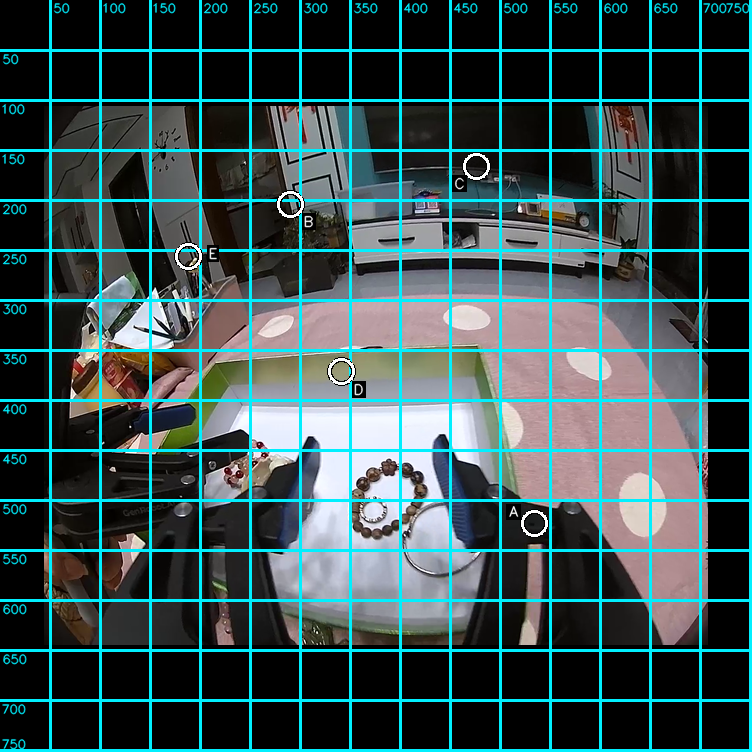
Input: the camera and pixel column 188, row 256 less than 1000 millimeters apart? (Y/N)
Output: N
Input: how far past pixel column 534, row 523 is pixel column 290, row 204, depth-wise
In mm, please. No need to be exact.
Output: Pixel column 290, row 204 sits 1646 millimeters further back.
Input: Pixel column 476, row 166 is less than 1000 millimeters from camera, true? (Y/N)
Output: N
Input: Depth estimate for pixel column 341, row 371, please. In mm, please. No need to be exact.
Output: That's 248 millimeters.
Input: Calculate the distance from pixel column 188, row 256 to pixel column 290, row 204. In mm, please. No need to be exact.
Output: I get 1387 millimeters.
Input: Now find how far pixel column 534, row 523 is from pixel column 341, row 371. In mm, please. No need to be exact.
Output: 209 millimeters or so.
